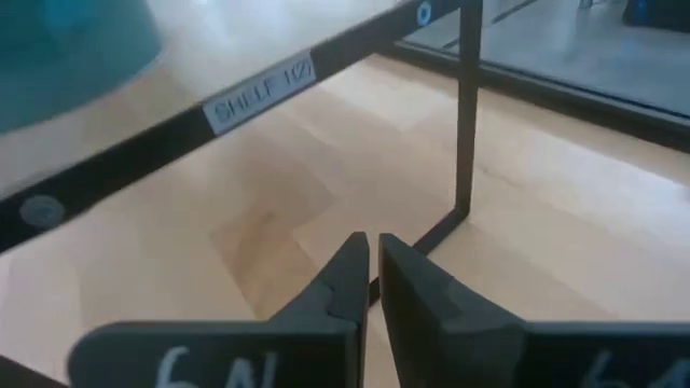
Q1. Checking: how far is the point at x=565, y=217 from the point at x=594, y=209, in cm?
A1. 1.4 cm

Q2. I want to know how far the point at x=425, y=363 is from the camera. (Unit: cm)
A2. 7.0 cm

Q3. distance from camera to the point at x=76, y=368, in cm?
A3. 3.5 cm

